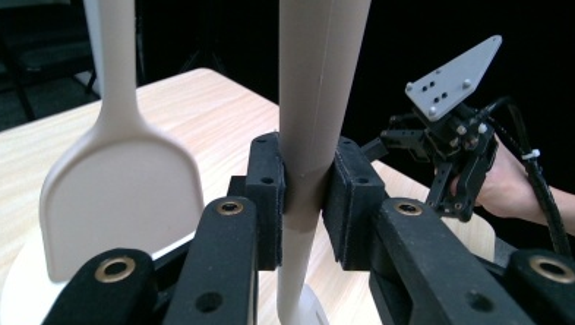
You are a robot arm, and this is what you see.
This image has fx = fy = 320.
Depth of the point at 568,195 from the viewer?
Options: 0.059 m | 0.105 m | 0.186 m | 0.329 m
0.329 m
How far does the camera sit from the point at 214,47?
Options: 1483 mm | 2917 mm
1483 mm
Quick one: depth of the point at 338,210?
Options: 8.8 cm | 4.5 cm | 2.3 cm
8.8 cm
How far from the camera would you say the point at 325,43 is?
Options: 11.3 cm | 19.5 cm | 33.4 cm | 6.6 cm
6.6 cm
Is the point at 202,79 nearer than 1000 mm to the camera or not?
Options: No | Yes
Yes
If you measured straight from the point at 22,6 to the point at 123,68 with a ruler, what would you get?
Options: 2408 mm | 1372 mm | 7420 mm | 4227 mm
1372 mm
